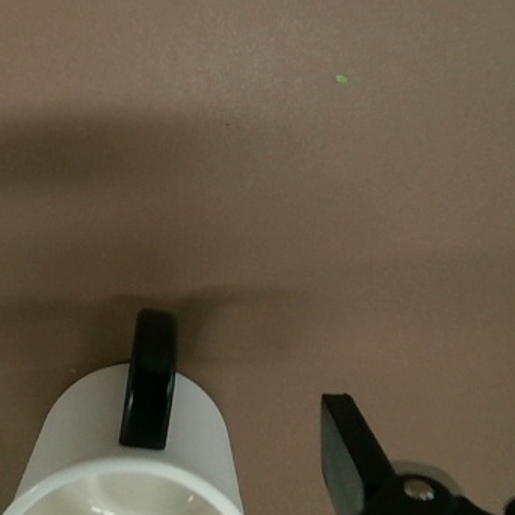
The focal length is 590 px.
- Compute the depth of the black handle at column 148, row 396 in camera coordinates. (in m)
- 0.203 m
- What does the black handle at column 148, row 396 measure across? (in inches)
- 0.6 in
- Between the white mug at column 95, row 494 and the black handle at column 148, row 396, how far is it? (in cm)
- 10.3 cm
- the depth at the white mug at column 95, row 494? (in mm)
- 273 mm
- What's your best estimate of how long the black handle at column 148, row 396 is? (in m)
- 0.052 m
